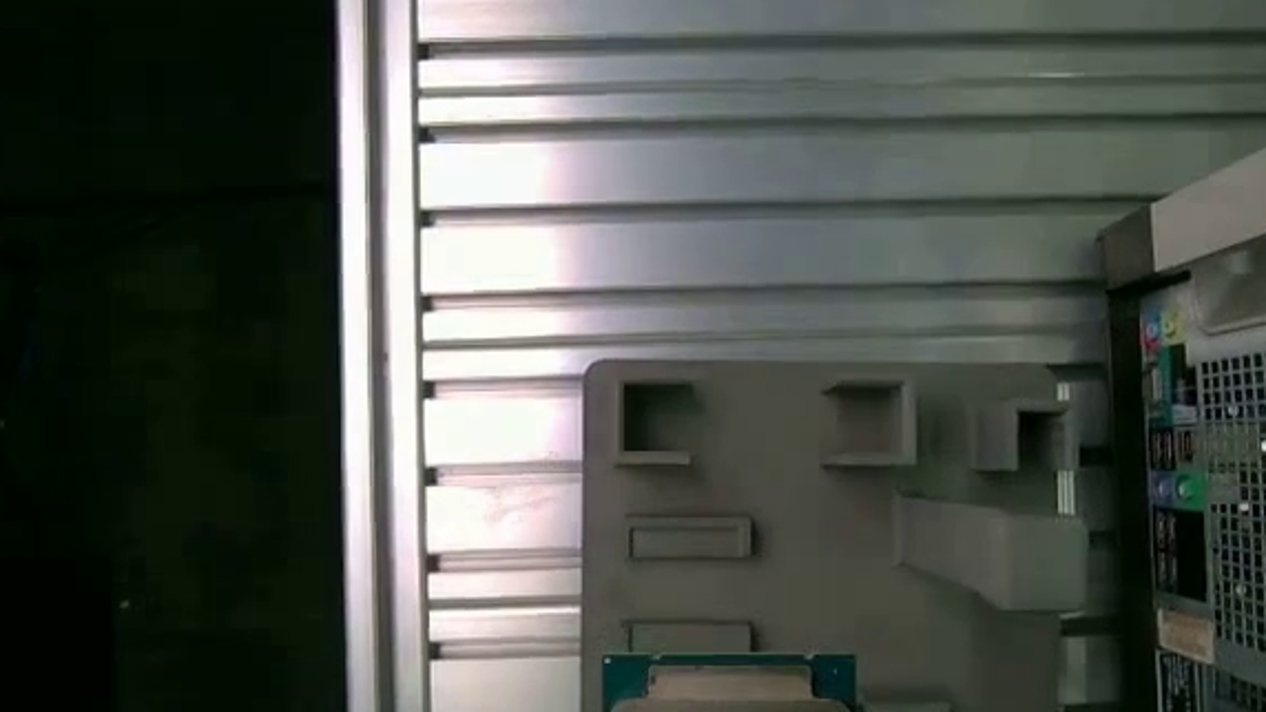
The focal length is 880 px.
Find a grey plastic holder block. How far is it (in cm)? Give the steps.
Position in the image: (1023, 560)
Edge pixels: (985, 600), (996, 510)
Span in pixels = sqrt((996 - 985)**2 + (600 - 510)**2) = 91 px
Real span ~ 2.9 cm
Distance from the camera = focal length * real span / span in pixels = 880 * 2.9 / 91 = 28.0 cm
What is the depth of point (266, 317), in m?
1.230
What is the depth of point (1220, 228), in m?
0.312
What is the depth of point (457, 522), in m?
0.400
